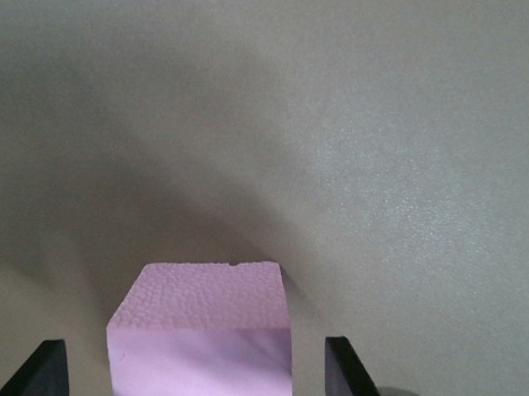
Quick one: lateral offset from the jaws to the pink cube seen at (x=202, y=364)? For the pink cube seen at (x=202, y=364): 0.003 meters to the right.
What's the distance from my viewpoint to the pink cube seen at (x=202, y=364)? That's 0.138 meters.
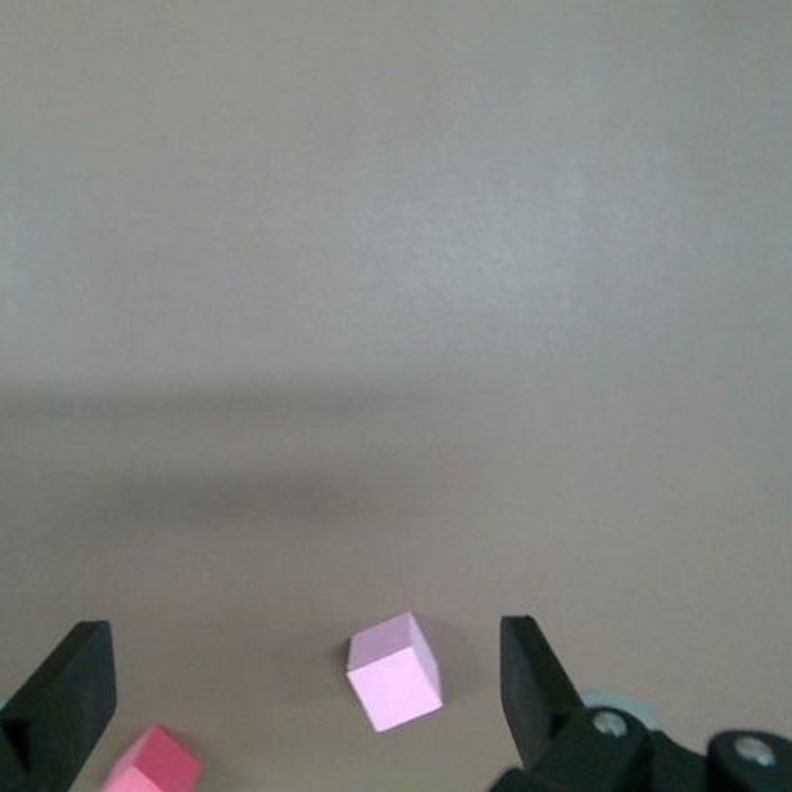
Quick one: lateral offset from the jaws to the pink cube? For the pink cube: 0.047 meters to the right.
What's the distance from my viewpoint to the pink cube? That's 0.544 meters.
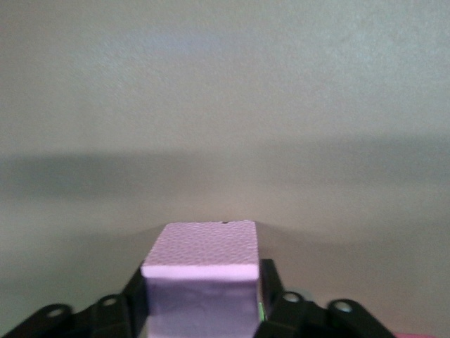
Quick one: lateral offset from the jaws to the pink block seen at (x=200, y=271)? For the pink block seen at (x=200, y=271): 0.002 meters to the left.
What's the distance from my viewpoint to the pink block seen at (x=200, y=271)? That's 0.128 meters.
